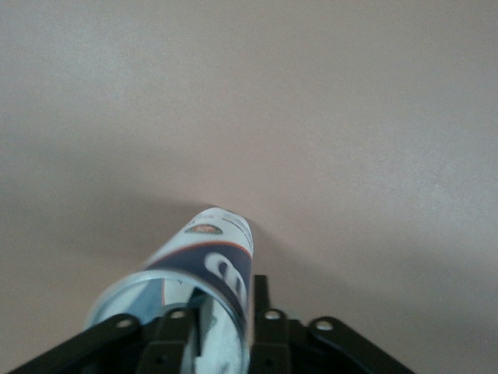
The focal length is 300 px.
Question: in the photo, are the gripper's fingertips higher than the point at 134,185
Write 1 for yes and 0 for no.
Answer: 0.

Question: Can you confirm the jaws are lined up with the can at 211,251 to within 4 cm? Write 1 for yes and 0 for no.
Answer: 1

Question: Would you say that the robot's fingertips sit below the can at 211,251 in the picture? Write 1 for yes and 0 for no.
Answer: 1.

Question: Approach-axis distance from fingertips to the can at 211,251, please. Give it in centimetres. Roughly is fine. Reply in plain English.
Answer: The forward offset of the can at 211,251 from the gripper's fingertips along the gripper's axis is 2 cm.

